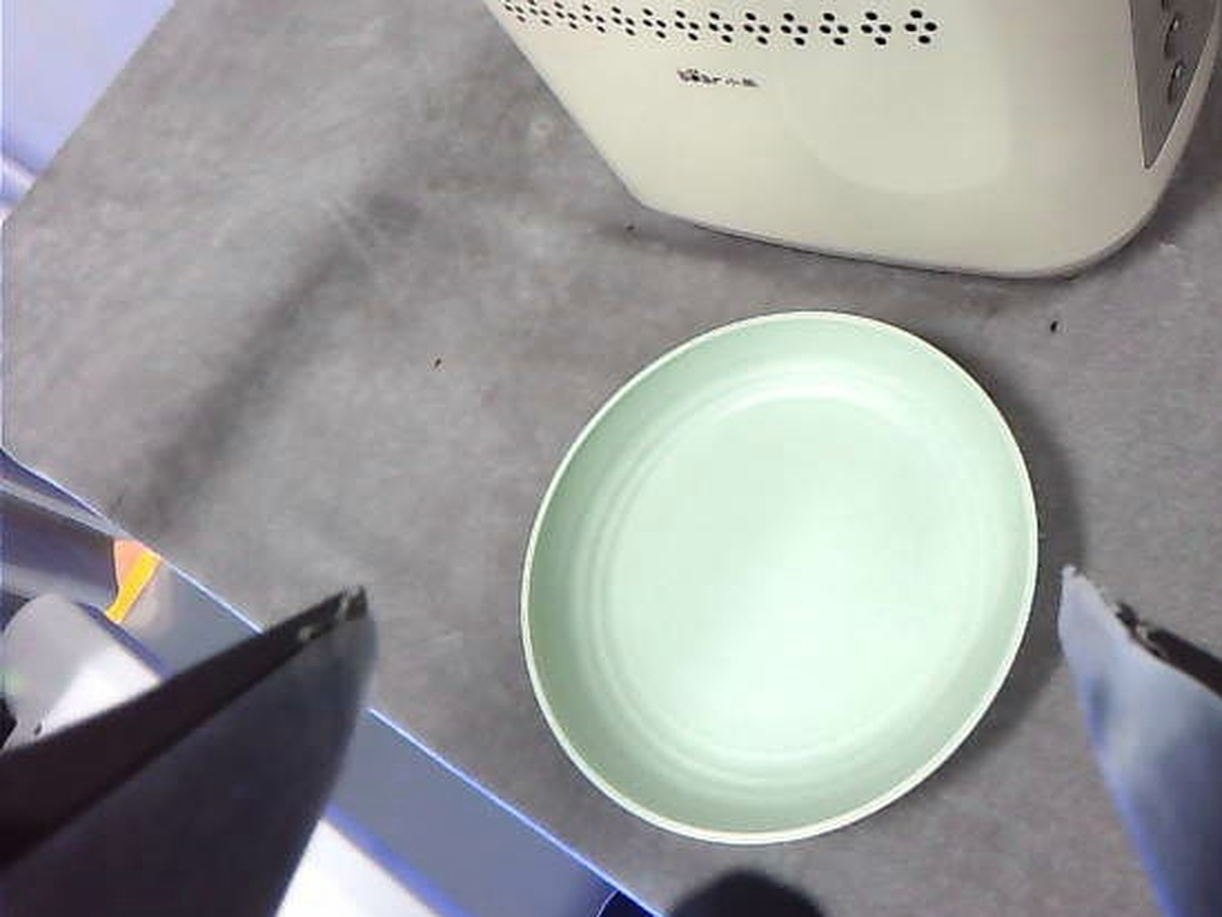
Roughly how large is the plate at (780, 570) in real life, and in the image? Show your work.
Actual size ~ 20.0 cm
Edges: (779, 314), (779, 840)
Size in the image = 840 - 314 = 526 px
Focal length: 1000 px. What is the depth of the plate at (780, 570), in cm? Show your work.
Depth = focal length * actual size / size in the image = 1000 * 20.0 / 526 = 38.0 cm
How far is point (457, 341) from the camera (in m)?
0.517
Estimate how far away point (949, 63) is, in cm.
29.2
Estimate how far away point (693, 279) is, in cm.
47.2
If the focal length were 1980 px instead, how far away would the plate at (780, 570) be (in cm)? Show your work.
Depth = focal length * actual size / size in the image = 1980 * 20.0 / 526 = 75.3 cm
